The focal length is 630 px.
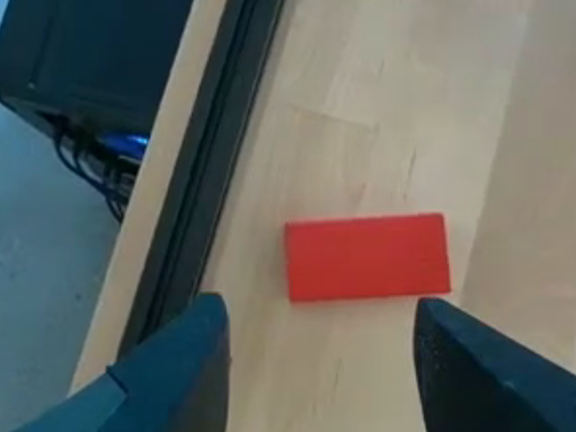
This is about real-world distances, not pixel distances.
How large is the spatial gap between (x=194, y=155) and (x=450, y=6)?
12.5cm

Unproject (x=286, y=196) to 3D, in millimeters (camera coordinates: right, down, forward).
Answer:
(-1, -8, 255)

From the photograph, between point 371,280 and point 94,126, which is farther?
point 94,126

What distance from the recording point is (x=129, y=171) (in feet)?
2.63

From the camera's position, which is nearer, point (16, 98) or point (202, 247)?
point (202, 247)

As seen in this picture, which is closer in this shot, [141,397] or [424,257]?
[141,397]

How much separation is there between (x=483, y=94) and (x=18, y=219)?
3.245 feet

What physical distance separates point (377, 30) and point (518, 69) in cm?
6.0

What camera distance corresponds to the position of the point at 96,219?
1082 millimetres

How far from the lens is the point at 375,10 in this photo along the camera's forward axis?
26.7cm

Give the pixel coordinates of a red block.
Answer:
(366, 257)

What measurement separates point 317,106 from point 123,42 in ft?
1.39

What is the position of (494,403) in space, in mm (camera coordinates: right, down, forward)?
(24, 22, 75)

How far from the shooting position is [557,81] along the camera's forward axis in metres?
0.26

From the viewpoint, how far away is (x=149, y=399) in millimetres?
67

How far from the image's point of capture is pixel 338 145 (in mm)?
258

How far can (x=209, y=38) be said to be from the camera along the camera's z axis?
25.3 centimetres

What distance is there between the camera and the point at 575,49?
265 millimetres
